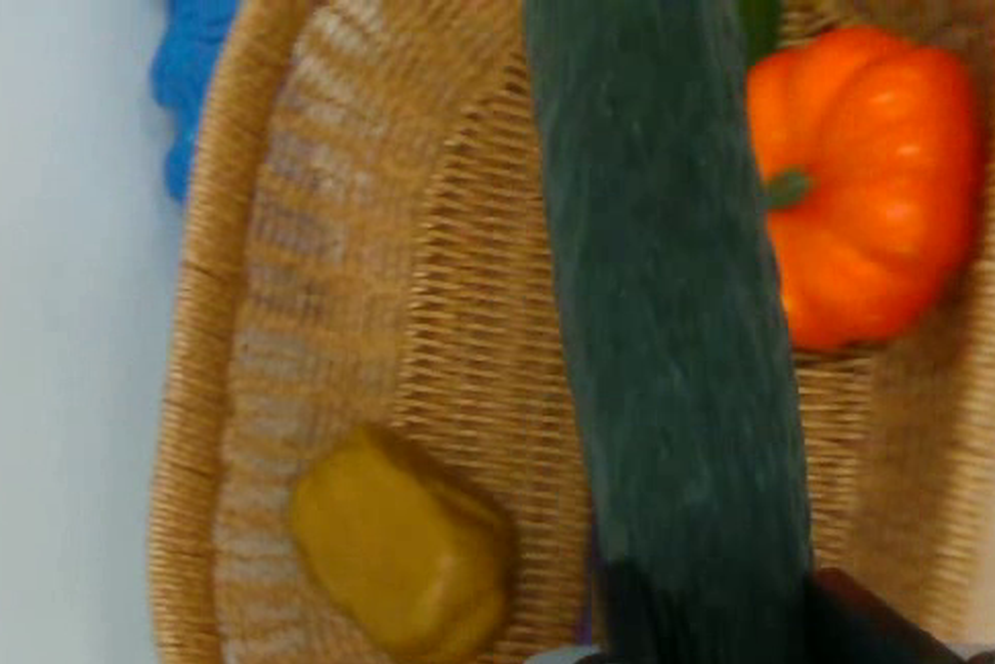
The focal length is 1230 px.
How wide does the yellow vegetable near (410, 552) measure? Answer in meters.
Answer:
0.058 m, roughly.
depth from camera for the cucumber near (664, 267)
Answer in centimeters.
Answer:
The camera is 18.6 cm from the cucumber near (664, 267).
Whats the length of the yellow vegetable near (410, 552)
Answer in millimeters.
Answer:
It's 82 mm long.
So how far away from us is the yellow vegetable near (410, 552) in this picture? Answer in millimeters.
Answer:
389 mm, roughly.
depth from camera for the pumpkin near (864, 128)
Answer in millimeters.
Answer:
Somewhere near 312 mm.
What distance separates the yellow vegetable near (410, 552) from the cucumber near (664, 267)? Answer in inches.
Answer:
Somewhere around 8.5 in.
